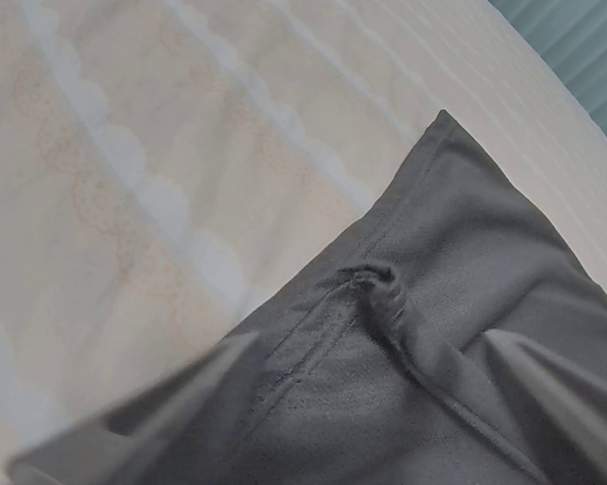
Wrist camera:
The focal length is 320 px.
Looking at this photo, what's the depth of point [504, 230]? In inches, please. Point [504, 230] appears at a camera distance of 7.3in.
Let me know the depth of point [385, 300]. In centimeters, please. Looking through the camera, point [385, 300] is about 11.7cm away.
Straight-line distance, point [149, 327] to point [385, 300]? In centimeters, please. A straight line from point [149, 327] to point [385, 300] would be 8.1cm long.
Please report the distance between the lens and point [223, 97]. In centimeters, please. Point [223, 97] appears at a camera distance of 14.8cm.
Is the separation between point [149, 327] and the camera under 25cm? Yes.
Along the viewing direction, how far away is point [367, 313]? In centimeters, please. The z-distance from the camera to point [367, 313] is 12.0cm.
